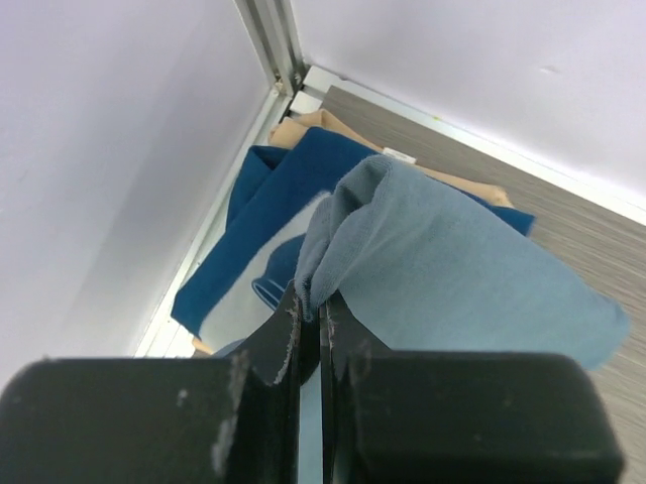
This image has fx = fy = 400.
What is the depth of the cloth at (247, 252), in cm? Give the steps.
Actual size ≈ 19.6 cm
Opposite edges: (195, 334), (325, 130)
Size in the image = √((325 - 195)² + (334 - 130)²) = 242 px
Distance from the camera = focal length × actual size / size in the image = 400 × 19.6 / 242 = 32.4 cm
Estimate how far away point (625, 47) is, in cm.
20.4
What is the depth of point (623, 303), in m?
0.337
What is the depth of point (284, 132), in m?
0.348
